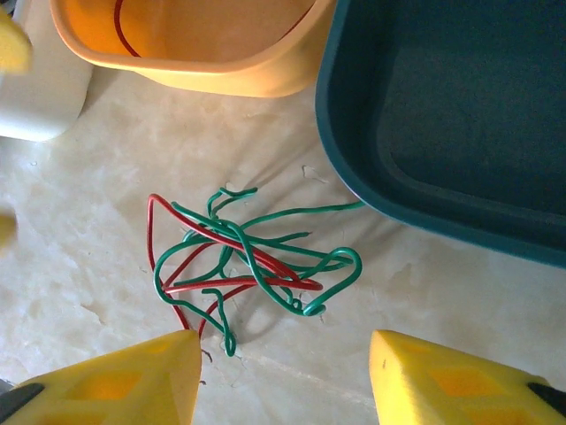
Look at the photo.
<question>what depth is the worktop @ (x=80, y=266) at
[cm]</question>
<answer>25.5</answer>
<question>How far into the scene is the point at (x=7, y=350), counting from the camera (cm)?</question>
<answer>27.6</answer>
<question>What's the 3D distance the point at (x=297, y=320) to the worktop @ (x=80, y=266) (cm)?</question>
<answer>16.9</answer>
<question>Between the point at (x=291, y=189) and the orange tub @ (x=177, y=63), which is nearer the lens?</question>
<answer>orange tub @ (x=177, y=63)</answer>
<question>Is the point at (x=70, y=84) or is the point at (x=479, y=298) the farther one from the camera?</question>
<answer>point at (x=70, y=84)</answer>
<question>From this vantage point, how far off is the point at (x=454, y=272) (cm)?</question>
<answer>17.5</answer>
<question>Guess how far the point at (x=297, y=320) is from the lens. [cm]</question>
<answer>20.1</answer>
